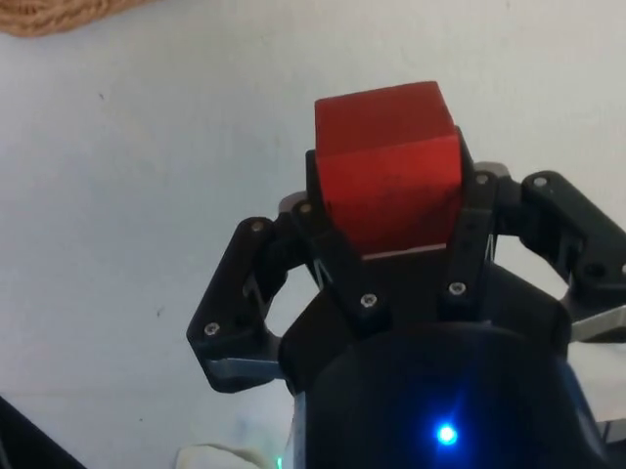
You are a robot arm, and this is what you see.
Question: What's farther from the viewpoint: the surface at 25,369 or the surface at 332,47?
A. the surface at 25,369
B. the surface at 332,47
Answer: A

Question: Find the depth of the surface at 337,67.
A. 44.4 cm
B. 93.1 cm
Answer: A

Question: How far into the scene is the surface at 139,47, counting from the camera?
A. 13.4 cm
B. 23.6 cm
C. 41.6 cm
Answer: C

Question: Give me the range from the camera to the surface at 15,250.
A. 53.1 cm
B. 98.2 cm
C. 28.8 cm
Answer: A

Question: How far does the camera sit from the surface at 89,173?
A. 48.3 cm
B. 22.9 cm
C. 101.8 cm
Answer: A

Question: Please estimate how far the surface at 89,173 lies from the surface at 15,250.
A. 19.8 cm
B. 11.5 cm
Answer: B

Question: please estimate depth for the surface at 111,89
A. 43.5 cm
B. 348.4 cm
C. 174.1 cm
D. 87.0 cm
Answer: A

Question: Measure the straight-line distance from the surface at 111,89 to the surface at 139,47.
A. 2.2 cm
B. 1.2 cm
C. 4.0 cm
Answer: C

